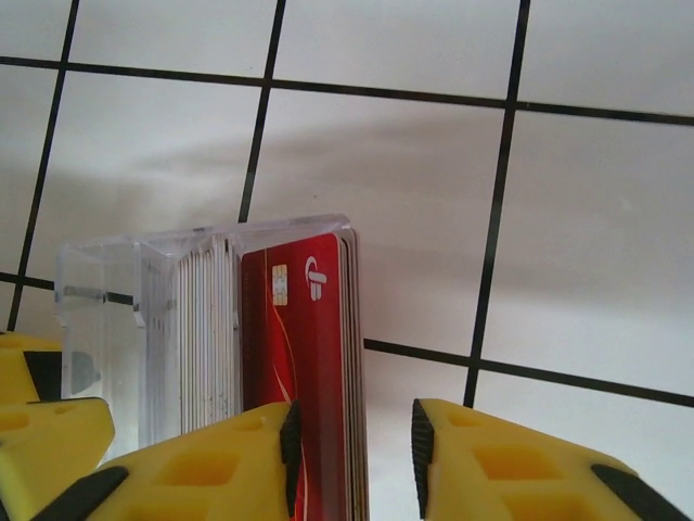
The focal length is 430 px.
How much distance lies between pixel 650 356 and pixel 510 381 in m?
0.049

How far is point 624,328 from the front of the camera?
154 mm

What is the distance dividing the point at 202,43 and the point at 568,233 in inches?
6.74

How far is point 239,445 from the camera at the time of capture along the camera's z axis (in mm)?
71

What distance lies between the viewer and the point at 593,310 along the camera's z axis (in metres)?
0.155

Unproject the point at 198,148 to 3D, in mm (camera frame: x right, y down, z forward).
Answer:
(-63, -50, 183)

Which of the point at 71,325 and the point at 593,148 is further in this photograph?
the point at 71,325

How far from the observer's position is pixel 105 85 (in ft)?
0.629

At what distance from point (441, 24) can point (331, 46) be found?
0.149ft

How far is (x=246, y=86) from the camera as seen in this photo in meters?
0.182

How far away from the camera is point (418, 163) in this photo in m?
0.169

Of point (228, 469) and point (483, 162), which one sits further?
point (483, 162)

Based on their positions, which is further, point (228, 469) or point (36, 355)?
point (36, 355)

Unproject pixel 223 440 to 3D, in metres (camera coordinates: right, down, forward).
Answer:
(-0.021, 0.030, 0.073)

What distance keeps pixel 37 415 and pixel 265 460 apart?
0.312 feet

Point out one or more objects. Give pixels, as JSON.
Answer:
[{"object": "red cards", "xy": [310, 347]}]

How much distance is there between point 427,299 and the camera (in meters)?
0.164

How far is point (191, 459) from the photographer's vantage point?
71 mm
